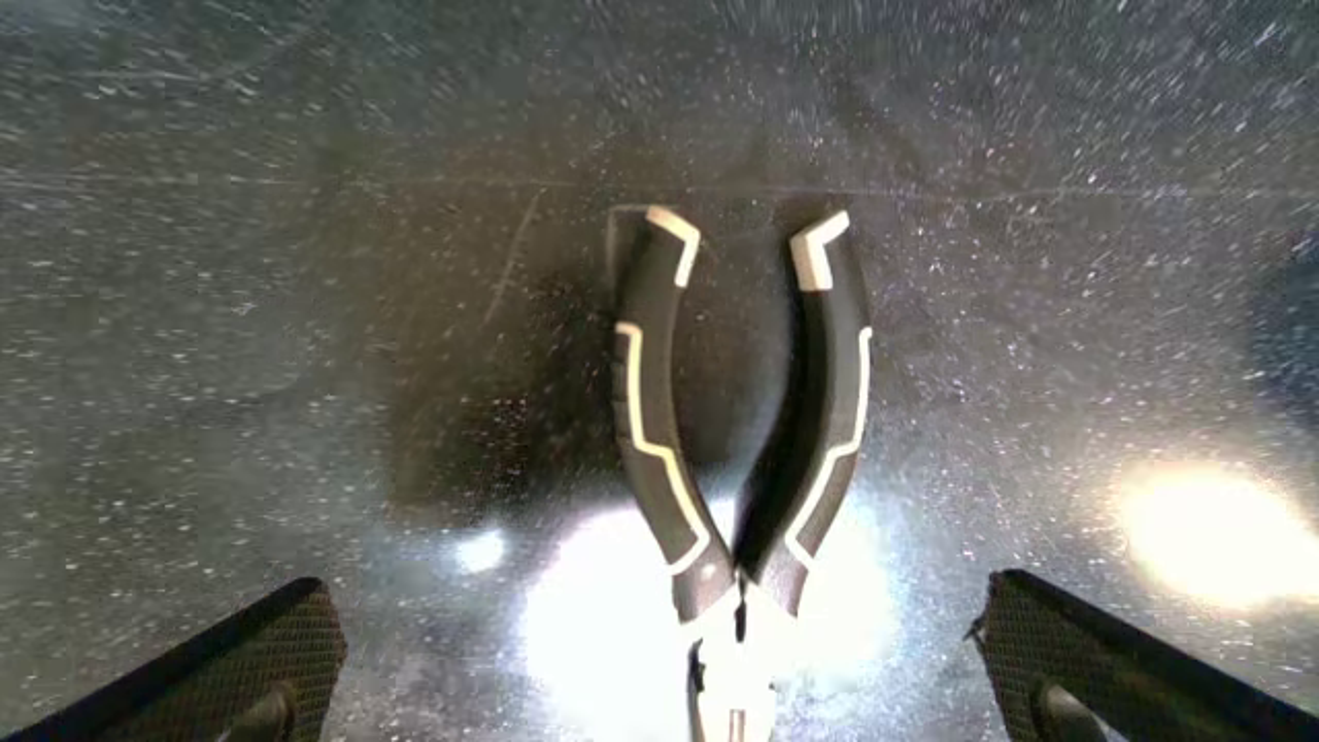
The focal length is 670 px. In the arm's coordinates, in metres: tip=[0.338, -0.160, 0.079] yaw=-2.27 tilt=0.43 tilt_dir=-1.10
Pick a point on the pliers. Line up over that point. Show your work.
Pliers: at (650, 431)
Where the gripper would land: (616, 501)
Error right in the image ≈ 0.006 m
Error up in the image ≈ 0.019 m
Image right, in the arm's axes = (cos(yaw), sin(yaw)) = (cos(-2.27), sin(-2.27)) = (-0.644, -0.765)
Image up, in the arm's axes = (-sin(yaw), cos(yaw)) = (0.765, -0.644)
Move = error right · image right + error up · image up = 0.006 · (-0.644, -0.765) + 0.019 · (0.765, -0.644) = (0.011, -0.017) m
Goal = tip + move = (0.338, -0.160) + (0.011, -0.017) = (0.349, -0.177) m
Length of the move = √(0.011² + (-0.017)²) = 0.02025 m
Already lined up (within 0.02 m)? 0.02025 ≥ 0.02, so no
